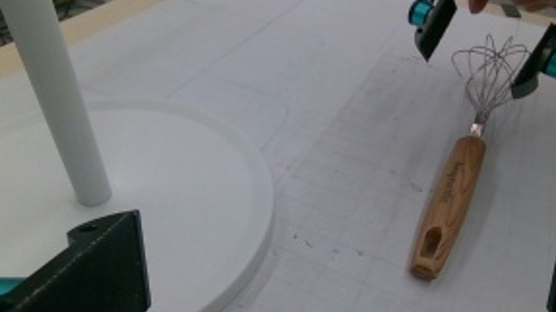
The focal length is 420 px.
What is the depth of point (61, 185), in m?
0.252
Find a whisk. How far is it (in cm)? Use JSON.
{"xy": [487, 64], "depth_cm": 43.6}
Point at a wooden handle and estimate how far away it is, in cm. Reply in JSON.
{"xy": [450, 200], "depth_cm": 25.5}
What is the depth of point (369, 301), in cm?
22.4
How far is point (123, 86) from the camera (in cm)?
35.3
